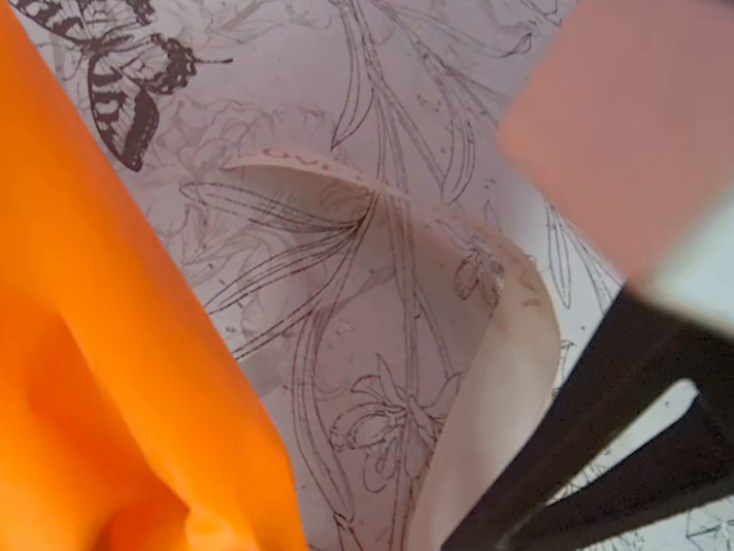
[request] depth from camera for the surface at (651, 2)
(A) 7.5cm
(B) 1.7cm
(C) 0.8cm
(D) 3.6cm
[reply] (A) 7.5cm
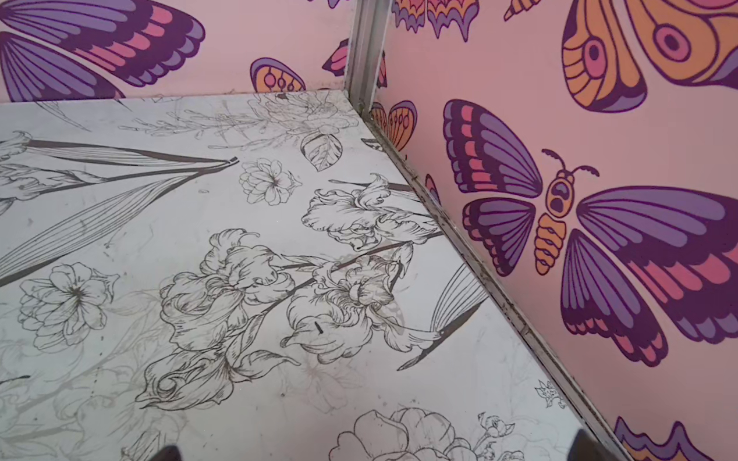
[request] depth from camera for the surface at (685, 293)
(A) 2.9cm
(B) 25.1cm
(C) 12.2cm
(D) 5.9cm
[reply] (B) 25.1cm
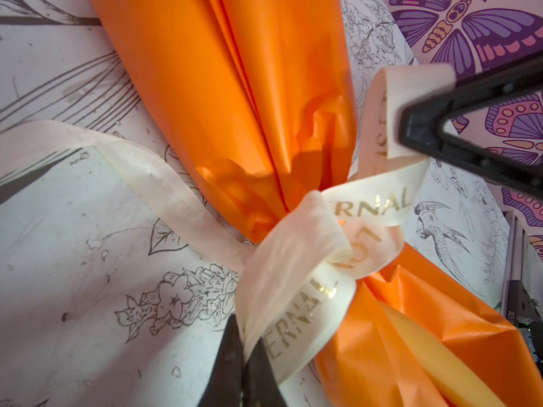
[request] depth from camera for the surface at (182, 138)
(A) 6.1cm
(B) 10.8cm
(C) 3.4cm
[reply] (B) 10.8cm
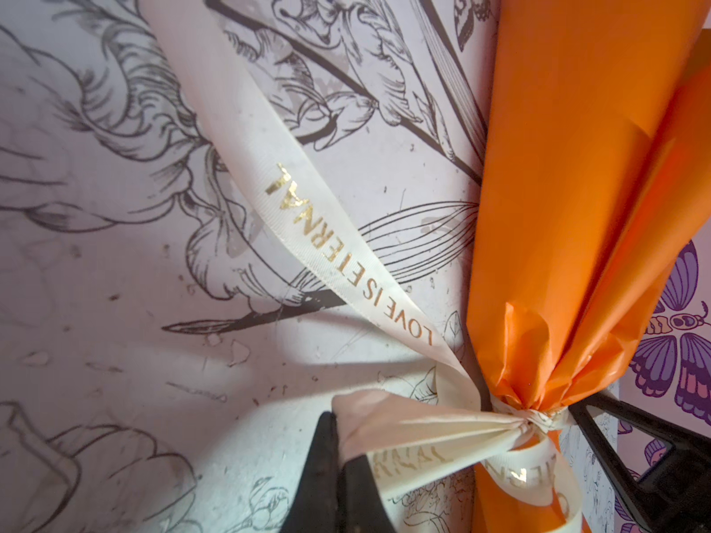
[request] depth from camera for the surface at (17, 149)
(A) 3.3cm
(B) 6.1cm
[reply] (B) 6.1cm
